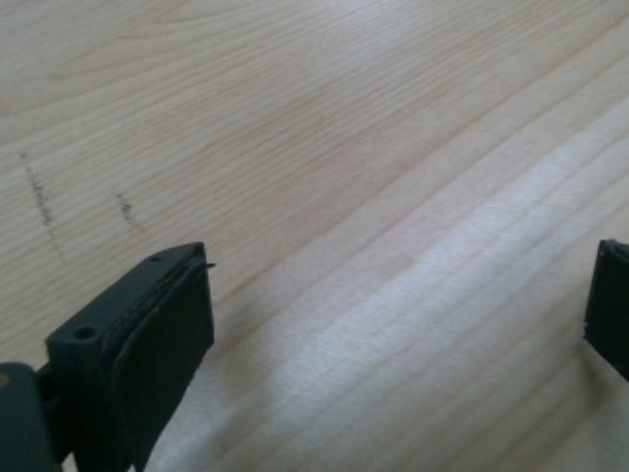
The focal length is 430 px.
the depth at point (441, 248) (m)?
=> About 0.111 metres
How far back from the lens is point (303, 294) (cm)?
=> About 11.1 centimetres
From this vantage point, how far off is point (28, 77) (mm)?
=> About 156 millimetres
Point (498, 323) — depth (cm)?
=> About 10.1 centimetres
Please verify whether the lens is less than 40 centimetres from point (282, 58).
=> Yep
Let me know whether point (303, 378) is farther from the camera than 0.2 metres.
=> Nope
